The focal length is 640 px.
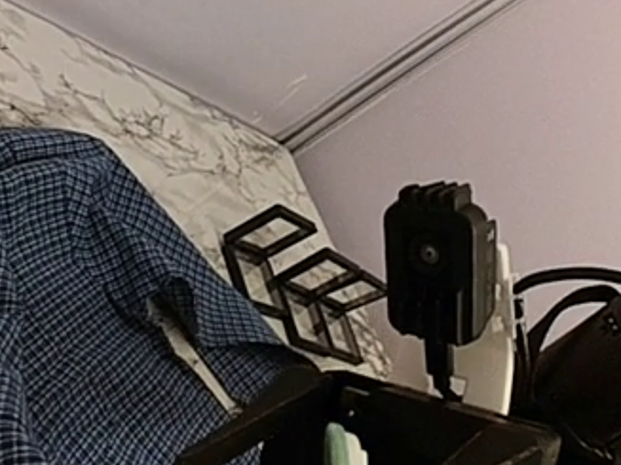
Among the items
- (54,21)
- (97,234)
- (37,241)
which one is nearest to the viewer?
(37,241)

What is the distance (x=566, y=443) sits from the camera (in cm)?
26.7

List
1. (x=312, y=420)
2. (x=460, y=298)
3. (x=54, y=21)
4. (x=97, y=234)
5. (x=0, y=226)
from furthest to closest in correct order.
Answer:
(x=54, y=21) > (x=97, y=234) > (x=0, y=226) > (x=312, y=420) > (x=460, y=298)

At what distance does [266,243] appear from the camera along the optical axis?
0.68 metres

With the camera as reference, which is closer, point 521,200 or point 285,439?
point 285,439

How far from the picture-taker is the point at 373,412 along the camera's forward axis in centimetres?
22.8

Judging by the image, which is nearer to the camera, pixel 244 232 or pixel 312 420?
pixel 312 420

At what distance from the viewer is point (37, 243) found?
391 mm

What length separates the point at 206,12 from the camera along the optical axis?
688 mm

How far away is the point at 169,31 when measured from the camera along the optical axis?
68.9cm

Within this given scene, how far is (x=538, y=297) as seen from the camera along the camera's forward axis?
2.599 ft

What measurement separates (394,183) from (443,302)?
2.348 ft

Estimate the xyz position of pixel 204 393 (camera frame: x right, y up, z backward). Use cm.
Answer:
(-7.9, -11.9, -46.1)

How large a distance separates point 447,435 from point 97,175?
1.060ft

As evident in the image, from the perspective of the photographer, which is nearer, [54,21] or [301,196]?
[54,21]

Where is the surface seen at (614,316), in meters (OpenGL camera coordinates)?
(0.136, -0.039, -0.264)

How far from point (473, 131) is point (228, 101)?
0.34m

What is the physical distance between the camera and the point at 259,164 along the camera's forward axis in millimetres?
830

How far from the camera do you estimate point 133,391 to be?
397 mm

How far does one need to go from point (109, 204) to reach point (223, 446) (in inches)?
12.99

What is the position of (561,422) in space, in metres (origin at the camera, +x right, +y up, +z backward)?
(0.113, -0.087, -0.267)

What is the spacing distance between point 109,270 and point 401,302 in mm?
272

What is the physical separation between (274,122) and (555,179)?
16.42 inches
